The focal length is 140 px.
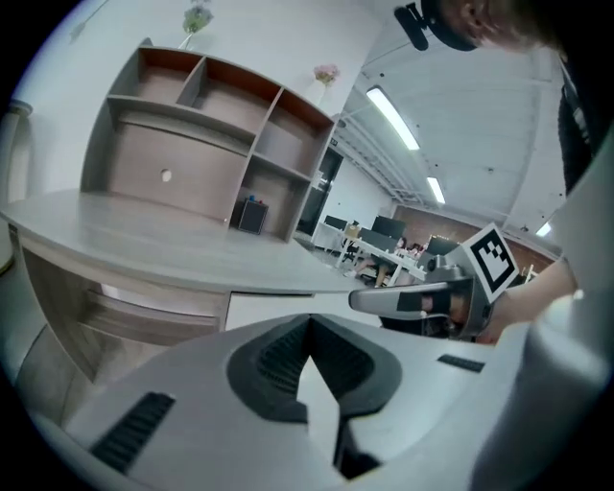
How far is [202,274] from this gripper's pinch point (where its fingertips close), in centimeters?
18.9

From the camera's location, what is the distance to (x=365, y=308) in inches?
5.18

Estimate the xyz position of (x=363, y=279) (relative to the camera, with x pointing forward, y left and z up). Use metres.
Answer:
(2.832, -1.118, -0.733)

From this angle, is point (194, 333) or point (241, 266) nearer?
point (241, 266)

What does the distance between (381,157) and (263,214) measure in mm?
3396

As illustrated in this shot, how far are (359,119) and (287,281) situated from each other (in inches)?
118.13

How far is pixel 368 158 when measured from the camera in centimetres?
324.1

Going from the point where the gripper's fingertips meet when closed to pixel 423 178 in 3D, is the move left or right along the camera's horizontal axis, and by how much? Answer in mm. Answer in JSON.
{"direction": "right", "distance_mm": 2851}

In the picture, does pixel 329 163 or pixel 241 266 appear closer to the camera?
pixel 241 266

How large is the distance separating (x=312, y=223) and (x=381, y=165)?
237.7cm

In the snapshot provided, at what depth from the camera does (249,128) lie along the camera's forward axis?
447 millimetres

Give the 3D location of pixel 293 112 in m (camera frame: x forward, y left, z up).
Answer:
(0.471, 0.064, 0.541)

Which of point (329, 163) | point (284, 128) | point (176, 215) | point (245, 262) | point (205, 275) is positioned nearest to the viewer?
point (205, 275)

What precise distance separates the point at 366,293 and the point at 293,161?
2.012ft

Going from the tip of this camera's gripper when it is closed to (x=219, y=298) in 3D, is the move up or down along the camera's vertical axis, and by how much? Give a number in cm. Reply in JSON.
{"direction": "down", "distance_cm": 5.0}

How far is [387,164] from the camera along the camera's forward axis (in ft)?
9.569

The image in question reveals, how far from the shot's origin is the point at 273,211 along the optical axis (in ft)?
2.042

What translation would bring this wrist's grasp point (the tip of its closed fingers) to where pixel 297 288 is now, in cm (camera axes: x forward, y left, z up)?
(16.5, 2.9, -3.3)

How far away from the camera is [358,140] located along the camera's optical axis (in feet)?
8.845

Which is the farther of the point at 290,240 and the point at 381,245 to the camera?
the point at 381,245

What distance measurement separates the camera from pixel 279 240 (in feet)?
1.879

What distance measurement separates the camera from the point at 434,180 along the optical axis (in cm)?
221.7

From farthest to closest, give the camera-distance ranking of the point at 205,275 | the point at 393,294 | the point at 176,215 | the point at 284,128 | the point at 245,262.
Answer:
the point at 284,128
the point at 176,215
the point at 245,262
the point at 205,275
the point at 393,294

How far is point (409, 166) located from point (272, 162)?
3686mm

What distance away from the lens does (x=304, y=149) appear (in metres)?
0.574

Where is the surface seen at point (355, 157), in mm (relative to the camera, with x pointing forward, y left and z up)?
(3173, -1150, 2135)

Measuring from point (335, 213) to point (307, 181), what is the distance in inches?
135.92
